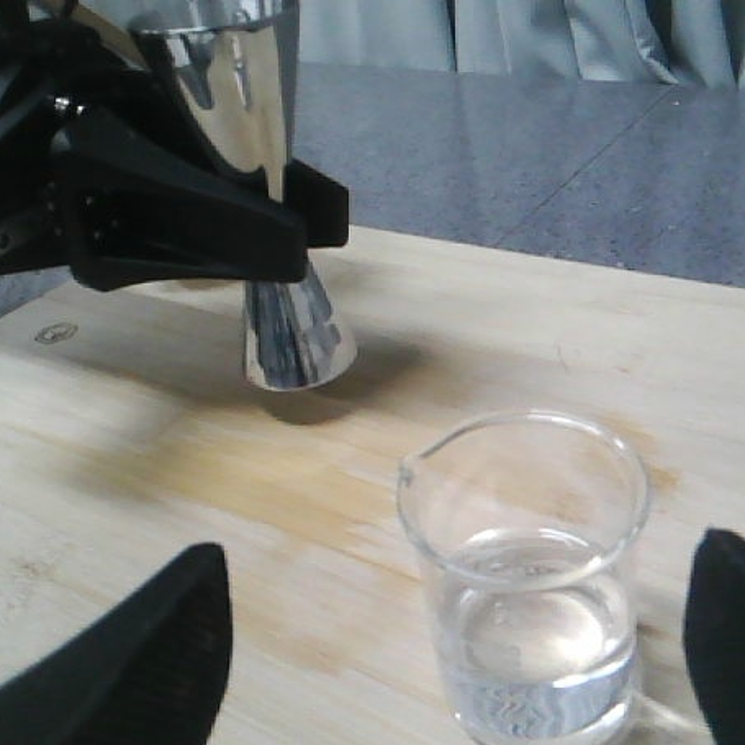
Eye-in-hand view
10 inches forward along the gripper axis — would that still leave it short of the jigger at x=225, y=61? nope
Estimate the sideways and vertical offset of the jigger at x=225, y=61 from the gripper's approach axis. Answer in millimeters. left by 63 and up by 74
